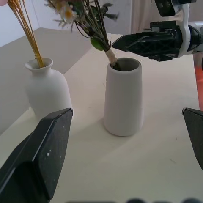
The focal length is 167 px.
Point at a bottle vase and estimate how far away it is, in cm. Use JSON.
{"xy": [47, 91], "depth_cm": 28.4}
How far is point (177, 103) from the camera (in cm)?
39.7
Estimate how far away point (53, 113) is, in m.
0.090
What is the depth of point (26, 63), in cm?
28.1
